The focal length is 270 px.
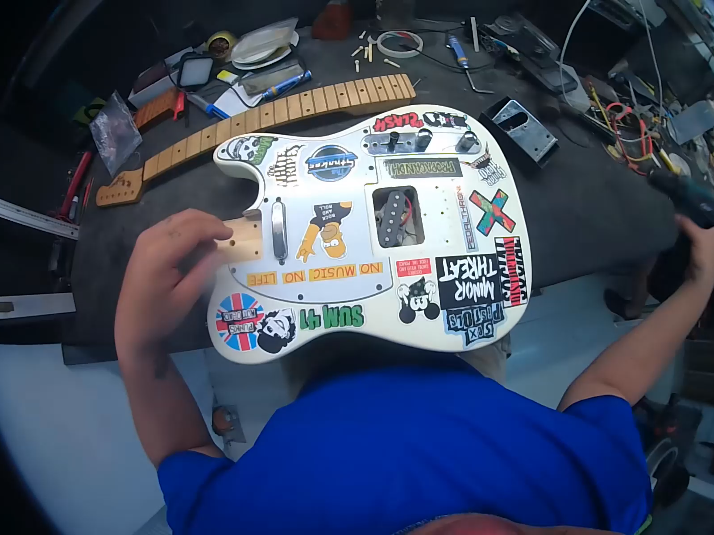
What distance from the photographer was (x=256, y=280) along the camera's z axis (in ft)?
0.910

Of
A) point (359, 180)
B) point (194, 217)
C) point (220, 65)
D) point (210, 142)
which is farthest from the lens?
point (220, 65)

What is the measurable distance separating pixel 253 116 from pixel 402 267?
31.8 cm

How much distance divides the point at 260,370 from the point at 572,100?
1.339 m

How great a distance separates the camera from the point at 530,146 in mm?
332

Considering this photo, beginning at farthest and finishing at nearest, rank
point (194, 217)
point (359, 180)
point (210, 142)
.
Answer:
1. point (210, 142)
2. point (359, 180)
3. point (194, 217)

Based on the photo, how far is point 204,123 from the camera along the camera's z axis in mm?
409

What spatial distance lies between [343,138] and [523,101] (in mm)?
361

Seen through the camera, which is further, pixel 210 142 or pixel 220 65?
pixel 220 65

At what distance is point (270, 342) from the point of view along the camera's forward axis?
27.2cm

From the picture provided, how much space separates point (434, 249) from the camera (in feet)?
0.952

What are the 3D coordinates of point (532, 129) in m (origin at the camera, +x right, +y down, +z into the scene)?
(0.267, -0.218, 0.322)

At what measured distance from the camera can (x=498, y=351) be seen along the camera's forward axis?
50.9 centimetres

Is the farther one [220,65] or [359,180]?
[220,65]

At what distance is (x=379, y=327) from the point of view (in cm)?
27.8

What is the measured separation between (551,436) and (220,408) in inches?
53.15

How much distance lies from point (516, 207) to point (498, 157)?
0.074 meters

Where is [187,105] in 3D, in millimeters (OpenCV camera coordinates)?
(-348, -315, 397)

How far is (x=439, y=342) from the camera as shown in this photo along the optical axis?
0.278 m

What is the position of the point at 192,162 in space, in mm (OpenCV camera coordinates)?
(-271, -167, 361)

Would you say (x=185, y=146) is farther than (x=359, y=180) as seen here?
Yes

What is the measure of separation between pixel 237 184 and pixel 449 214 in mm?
310

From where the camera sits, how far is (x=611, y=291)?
97.3 centimetres
